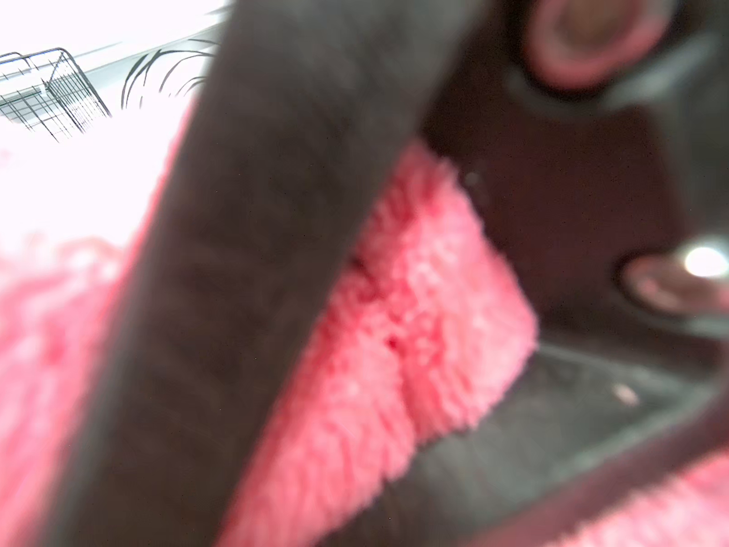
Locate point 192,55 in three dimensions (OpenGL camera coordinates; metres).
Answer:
(-0.317, 0.374, -0.551)

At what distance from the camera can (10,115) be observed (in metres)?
0.380

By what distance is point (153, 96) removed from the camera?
0.513 m

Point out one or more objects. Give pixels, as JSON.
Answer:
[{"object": "fluffy pink cloth", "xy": [415, 332]}]

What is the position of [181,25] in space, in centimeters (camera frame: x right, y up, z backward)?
(-31.2, 39.3, -50.9)

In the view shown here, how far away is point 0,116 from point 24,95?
0.124ft

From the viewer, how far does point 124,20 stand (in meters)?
0.469

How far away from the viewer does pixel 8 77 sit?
0.364 metres

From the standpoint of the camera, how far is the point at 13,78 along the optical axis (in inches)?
14.47

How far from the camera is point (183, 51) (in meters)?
0.540

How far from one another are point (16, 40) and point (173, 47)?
203 millimetres

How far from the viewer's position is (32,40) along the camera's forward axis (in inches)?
15.72

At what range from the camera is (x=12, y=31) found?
0.386 meters
